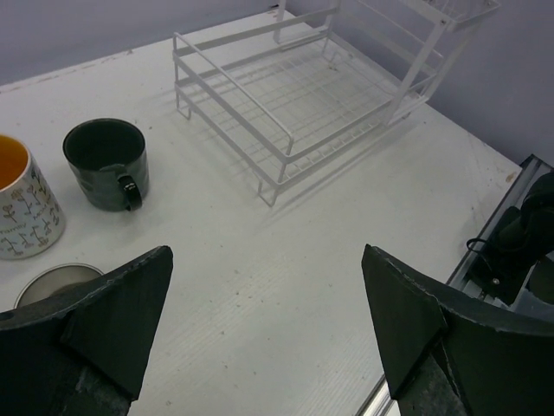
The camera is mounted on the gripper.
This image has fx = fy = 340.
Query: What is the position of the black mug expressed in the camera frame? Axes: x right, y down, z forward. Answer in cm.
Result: (-23.7, -8.2, 44.9)
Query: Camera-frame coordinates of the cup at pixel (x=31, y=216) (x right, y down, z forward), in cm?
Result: (-26.2, 0.6, 34.9)
